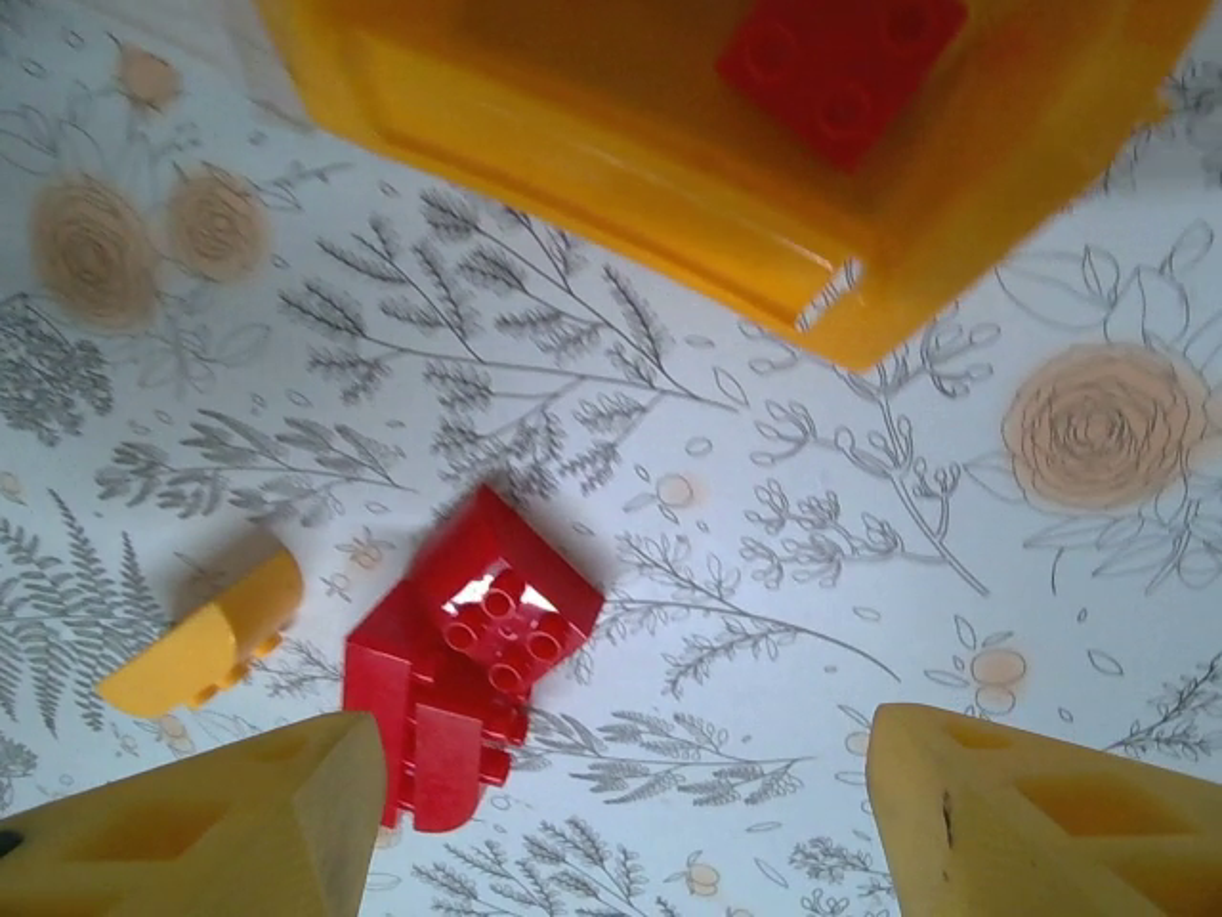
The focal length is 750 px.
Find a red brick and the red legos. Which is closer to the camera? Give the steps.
Red brick: at (839, 67), depth ≈ 12.9 cm
Red legos: at (468, 660), depth ≈ 20.1 cm
Compare the depths: 12.9 < 20.1
Closer to the camera: red brick
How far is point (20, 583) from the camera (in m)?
0.259
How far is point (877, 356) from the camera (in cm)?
13.4
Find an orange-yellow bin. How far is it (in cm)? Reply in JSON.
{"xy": [631, 174], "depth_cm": 12.6}
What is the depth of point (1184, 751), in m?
0.186
